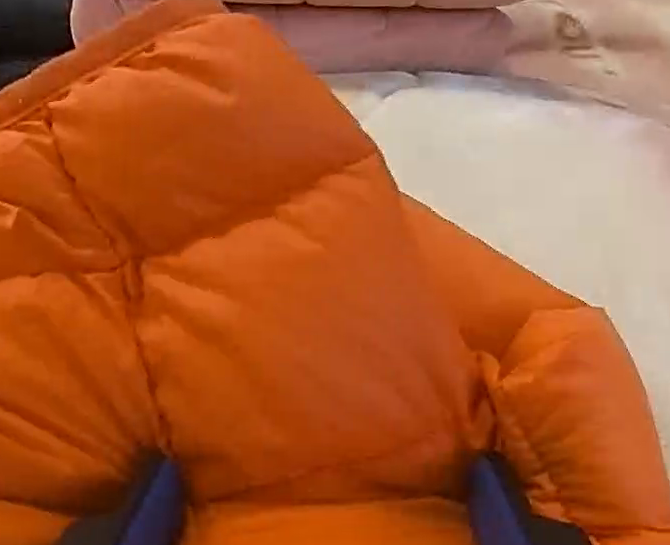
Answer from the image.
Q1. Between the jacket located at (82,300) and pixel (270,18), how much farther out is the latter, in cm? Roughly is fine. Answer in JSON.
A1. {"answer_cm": 16}

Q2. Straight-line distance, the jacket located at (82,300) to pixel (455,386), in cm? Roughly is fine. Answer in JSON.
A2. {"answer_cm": 7}

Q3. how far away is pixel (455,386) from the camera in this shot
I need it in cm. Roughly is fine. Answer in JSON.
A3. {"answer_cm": 11}

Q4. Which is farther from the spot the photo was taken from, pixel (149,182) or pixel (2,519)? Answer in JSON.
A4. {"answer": "pixel (149,182)"}

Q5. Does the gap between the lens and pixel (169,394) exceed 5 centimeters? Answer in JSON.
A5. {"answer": true}

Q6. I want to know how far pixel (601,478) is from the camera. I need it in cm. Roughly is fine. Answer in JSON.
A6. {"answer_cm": 10}

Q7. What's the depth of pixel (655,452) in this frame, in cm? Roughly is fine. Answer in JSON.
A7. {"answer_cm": 10}

